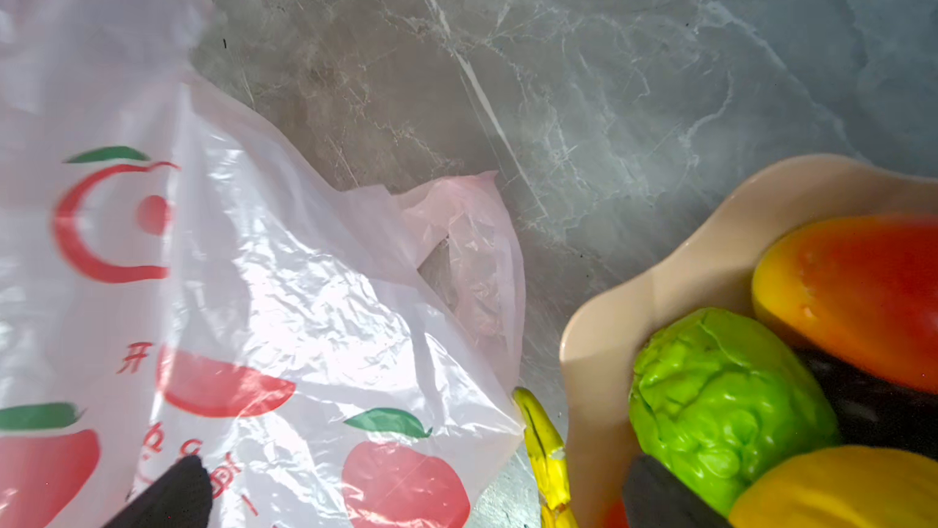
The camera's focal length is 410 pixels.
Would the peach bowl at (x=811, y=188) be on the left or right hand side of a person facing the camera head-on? Left.
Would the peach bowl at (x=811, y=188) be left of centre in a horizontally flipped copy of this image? Yes.
